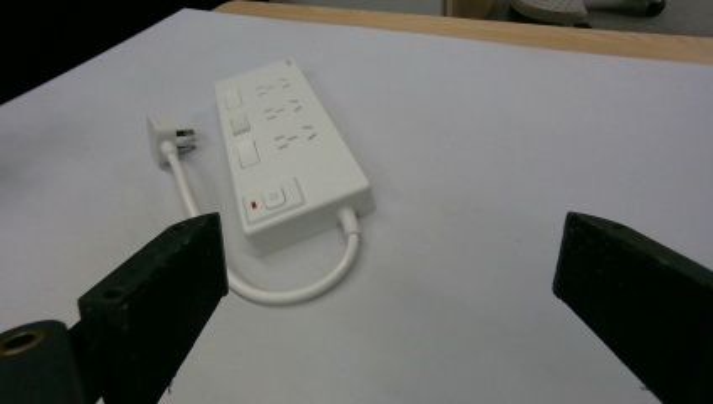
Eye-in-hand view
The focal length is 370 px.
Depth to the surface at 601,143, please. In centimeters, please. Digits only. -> 26.2
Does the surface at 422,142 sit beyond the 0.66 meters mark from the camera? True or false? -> False
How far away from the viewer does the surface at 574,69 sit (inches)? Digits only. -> 12.8
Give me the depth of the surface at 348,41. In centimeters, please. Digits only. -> 43.5
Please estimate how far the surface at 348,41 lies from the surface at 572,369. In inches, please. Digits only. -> 15.5
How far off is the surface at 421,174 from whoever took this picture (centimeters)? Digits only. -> 26.8
